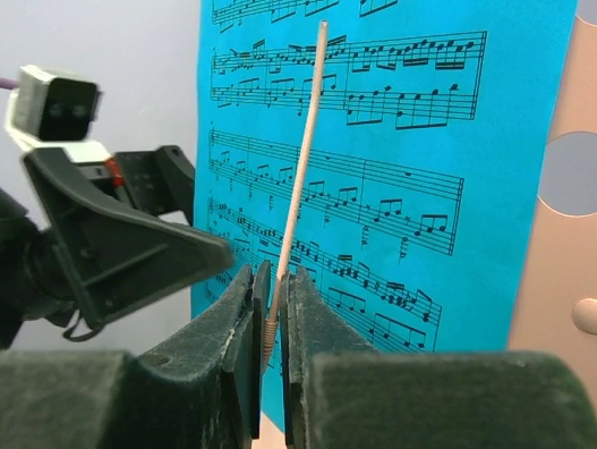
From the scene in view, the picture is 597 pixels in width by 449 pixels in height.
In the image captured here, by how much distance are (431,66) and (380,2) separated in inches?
1.19

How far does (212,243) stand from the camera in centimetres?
22.1

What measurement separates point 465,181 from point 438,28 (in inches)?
1.75

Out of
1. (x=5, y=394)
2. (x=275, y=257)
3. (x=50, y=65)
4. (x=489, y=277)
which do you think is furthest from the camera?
(x=50, y=65)

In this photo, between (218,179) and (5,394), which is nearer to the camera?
(5,394)

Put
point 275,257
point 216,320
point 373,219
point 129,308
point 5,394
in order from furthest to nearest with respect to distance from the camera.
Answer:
point 129,308 > point 275,257 > point 373,219 > point 216,320 > point 5,394

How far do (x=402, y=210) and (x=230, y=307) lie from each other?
0.221ft

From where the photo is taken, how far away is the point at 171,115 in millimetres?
610

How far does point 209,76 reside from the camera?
0.784 ft

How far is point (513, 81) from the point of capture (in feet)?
0.362

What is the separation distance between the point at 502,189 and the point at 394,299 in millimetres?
51

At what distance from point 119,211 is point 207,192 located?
0.050 metres

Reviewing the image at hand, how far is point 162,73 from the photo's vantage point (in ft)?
1.917

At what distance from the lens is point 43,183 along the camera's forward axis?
233mm

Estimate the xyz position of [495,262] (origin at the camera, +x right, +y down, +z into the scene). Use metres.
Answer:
(0.053, 0.010, 0.119)

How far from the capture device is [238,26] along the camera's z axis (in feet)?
0.684

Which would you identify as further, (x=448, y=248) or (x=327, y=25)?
(x=327, y=25)

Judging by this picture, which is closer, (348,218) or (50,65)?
(348,218)

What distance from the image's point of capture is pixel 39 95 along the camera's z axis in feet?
0.869

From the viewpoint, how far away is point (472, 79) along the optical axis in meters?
0.119

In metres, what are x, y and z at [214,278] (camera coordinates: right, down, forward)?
(-0.046, 0.029, 0.243)

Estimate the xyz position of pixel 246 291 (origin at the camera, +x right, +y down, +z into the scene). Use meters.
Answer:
(-0.014, 0.018, 0.117)

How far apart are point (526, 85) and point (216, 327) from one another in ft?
0.305
